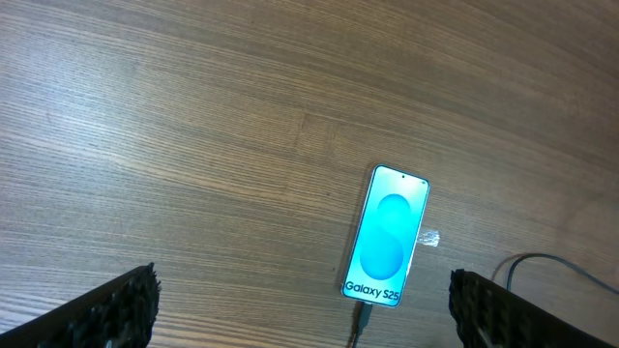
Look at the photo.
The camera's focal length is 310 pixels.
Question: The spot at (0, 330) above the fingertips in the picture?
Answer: no

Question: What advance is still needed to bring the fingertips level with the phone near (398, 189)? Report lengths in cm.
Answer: approx. 23.2 centimeters

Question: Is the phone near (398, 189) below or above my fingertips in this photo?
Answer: above

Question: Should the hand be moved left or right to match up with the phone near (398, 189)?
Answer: right

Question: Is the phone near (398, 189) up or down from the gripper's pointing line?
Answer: down

